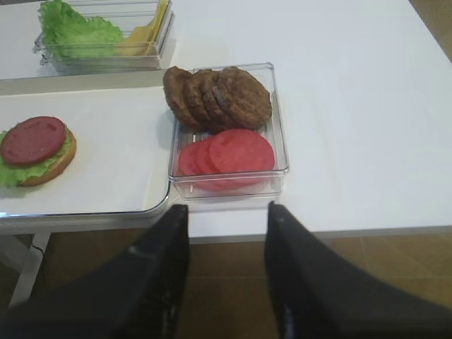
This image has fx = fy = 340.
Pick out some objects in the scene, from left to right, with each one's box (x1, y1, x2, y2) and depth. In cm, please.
1. green lettuce: [0, 131, 71, 187]; 42.6 cm
2. white tray: [0, 72, 174, 220]; 49.5 cm
3. red tomato slice: [0, 117, 66, 166]; 44.9 cm
4. clear plastic container: [33, 0, 176, 75]; 67.1 cm
5. green lettuce: [39, 0, 124, 59]; 53.6 cm
6. brown meat patty: [163, 66, 206, 131]; 43.5 cm
7. clear plastic container: [169, 63, 289, 201]; 40.1 cm
8. red tomato slice: [209, 129, 275, 173]; 41.4 cm
9. brown meat patty: [213, 67, 272, 130]; 44.6 cm

